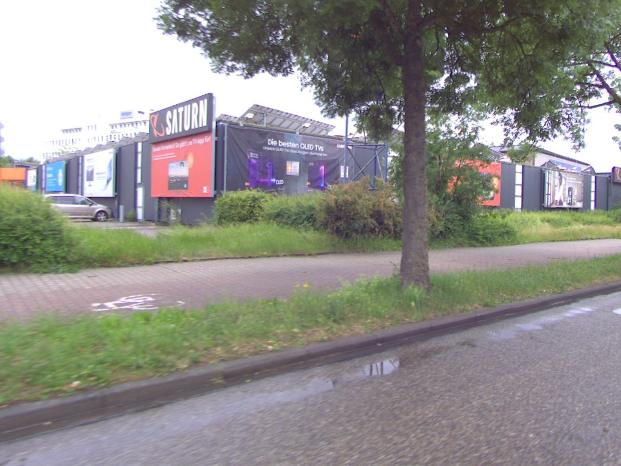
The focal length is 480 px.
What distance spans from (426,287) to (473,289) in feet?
3.02

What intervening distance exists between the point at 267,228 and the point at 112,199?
24.2 m

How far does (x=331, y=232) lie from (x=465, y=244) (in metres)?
5.90

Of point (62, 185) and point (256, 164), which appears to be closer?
point (256, 164)

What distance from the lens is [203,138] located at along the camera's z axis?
22910 mm

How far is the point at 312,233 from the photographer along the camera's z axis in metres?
14.4

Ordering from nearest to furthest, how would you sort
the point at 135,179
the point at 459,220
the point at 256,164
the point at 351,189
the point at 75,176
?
the point at 351,189 < the point at 459,220 < the point at 256,164 < the point at 135,179 < the point at 75,176

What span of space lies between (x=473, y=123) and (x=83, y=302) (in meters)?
16.9

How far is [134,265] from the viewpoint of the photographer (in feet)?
34.6

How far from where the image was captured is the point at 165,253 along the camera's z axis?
37.4 feet

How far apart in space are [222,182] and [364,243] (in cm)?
989

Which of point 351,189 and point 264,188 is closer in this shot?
point 351,189

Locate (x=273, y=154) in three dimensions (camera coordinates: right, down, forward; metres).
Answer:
(-1.80, -3.69, 23.79)

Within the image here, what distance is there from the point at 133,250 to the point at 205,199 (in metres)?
13.1

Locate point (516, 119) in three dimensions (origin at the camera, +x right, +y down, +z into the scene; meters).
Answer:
(4.08, -2.15, 9.27)

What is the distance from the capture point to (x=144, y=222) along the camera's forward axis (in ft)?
93.0

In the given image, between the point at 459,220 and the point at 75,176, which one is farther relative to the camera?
the point at 75,176

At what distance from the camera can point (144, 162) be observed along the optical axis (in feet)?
99.4

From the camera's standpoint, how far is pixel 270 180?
23.7 m

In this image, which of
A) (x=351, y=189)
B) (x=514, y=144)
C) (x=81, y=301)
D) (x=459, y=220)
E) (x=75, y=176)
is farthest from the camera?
(x=75, y=176)

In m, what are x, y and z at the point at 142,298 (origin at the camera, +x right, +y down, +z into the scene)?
(-2.47, 0.92, 7.38)

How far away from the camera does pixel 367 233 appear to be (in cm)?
1508

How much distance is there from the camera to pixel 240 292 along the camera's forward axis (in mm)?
8010
